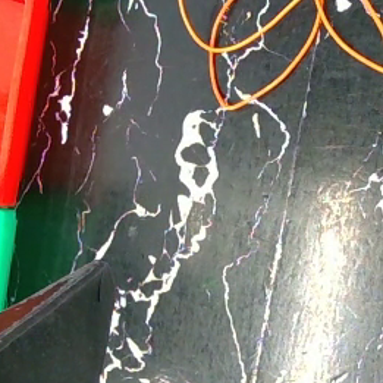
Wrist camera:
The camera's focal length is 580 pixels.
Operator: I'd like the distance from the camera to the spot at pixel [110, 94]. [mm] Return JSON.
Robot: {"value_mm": 314}
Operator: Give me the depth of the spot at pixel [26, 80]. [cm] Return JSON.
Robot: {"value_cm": 31.0}
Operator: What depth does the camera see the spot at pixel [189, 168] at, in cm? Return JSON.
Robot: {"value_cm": 28.4}
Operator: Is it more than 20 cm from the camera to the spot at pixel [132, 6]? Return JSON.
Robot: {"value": true}
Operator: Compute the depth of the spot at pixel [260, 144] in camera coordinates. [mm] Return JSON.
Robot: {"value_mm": 262}
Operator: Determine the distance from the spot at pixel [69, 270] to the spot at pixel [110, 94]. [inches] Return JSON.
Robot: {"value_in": 3.9}
